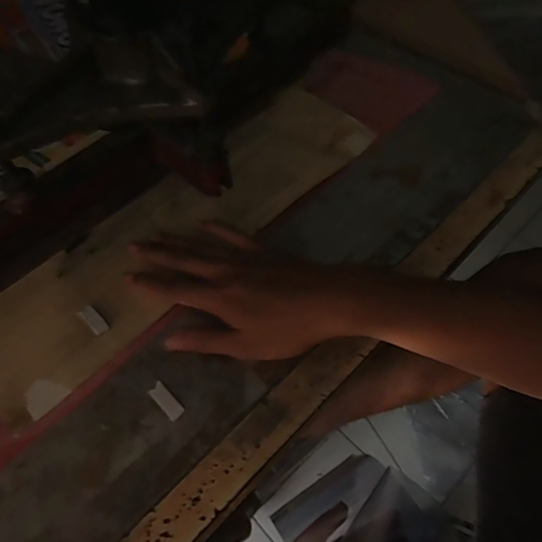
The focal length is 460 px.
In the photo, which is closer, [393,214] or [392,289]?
[392,289]

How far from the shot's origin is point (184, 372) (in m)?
0.359

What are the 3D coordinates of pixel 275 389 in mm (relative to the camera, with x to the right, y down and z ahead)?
(3, 92, 359)

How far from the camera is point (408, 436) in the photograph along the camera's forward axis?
118.8 cm

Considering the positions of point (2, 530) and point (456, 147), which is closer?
point (2, 530)

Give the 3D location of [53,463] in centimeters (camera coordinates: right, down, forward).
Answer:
(-15.6, 13.8, 33.2)

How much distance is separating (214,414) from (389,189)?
0.277m

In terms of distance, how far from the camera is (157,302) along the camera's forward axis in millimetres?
378

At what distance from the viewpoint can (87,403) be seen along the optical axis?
0.353 metres

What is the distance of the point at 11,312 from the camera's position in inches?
15.51

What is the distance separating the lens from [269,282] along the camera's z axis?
13.90 inches

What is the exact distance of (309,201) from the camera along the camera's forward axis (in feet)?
1.508

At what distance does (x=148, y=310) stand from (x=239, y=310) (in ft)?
0.273

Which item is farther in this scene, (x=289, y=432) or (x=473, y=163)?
(x=473, y=163)

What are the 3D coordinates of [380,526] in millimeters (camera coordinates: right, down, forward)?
(85, 198, 358)

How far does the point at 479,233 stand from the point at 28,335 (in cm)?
41.2

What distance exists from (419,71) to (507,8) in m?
0.195

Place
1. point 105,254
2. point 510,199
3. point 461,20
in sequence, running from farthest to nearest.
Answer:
point 461,20
point 510,199
point 105,254

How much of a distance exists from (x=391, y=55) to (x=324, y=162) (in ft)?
0.696

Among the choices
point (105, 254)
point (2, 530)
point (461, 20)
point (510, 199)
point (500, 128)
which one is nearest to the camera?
point (2, 530)

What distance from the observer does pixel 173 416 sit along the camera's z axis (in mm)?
340

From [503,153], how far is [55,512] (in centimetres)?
52.3

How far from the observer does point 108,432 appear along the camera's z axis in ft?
1.119
